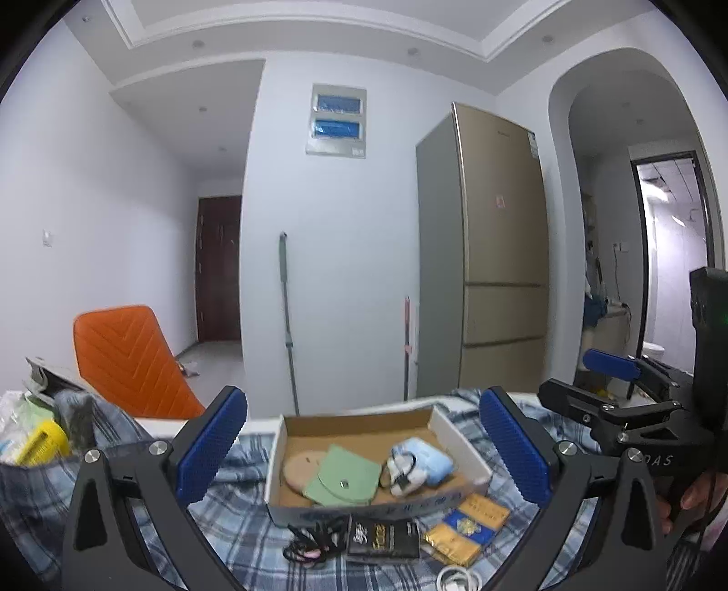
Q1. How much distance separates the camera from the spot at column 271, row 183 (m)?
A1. approximately 1.30 m

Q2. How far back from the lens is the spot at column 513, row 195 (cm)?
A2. approximately 106 cm

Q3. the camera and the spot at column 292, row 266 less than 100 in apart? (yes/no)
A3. yes

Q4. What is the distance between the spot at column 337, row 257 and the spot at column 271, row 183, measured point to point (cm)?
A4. approximately 53 cm

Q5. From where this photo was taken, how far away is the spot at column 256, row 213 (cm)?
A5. approximately 130 cm

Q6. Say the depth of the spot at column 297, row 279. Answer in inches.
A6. approximately 55 in

